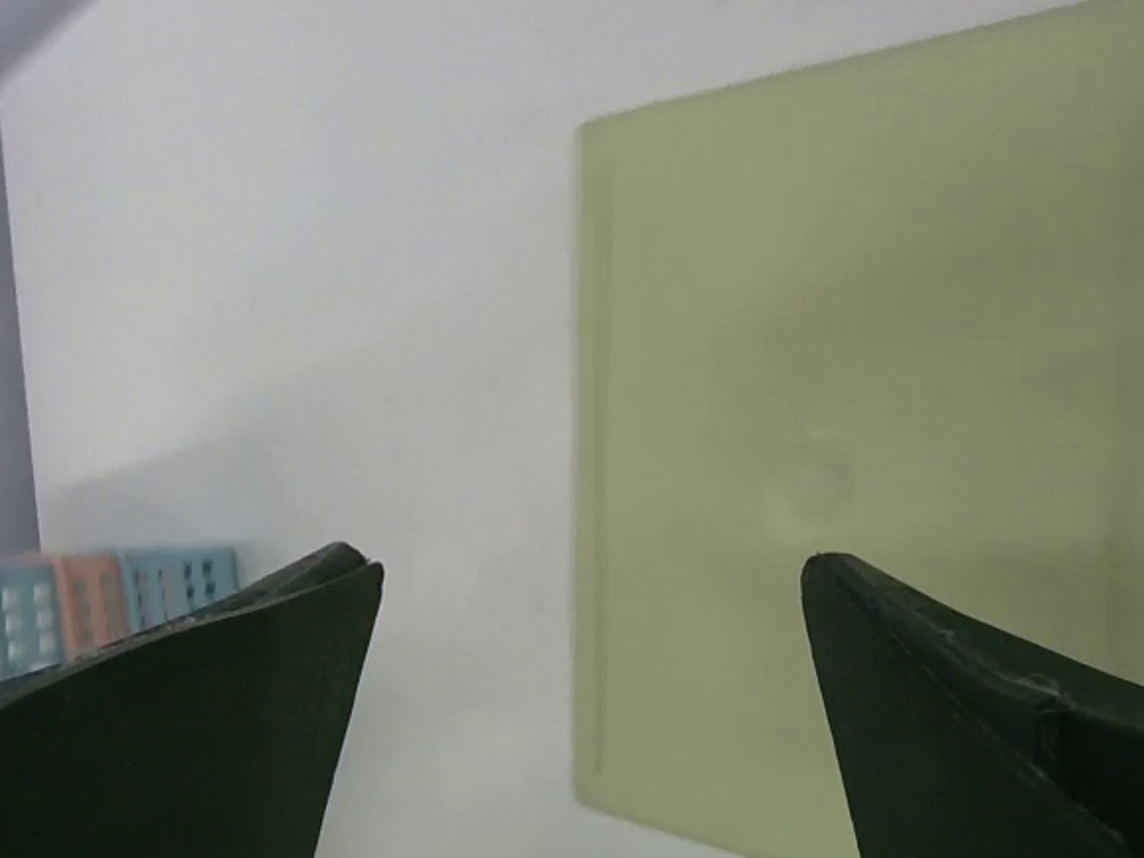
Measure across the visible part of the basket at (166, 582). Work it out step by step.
Actual size: about 7.1 cm
Opposite edges: (126, 591), (236, 579)
Size in pixels = sqrt((236 - 126)^2 + (591 - 579)^2) = 111 px
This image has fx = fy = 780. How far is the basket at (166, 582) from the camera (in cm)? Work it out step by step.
Depth = focal length * actual size / size in pixels = 780 * 7.1 / 111 = 49.9 cm
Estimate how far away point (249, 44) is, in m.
0.526
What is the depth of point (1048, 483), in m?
0.288
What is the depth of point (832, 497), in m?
0.330
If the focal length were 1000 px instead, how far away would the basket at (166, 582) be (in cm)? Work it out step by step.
Depth = focal length * actual size / size in pixels = 1000 * 7.1 / 111 = 64.0 cm
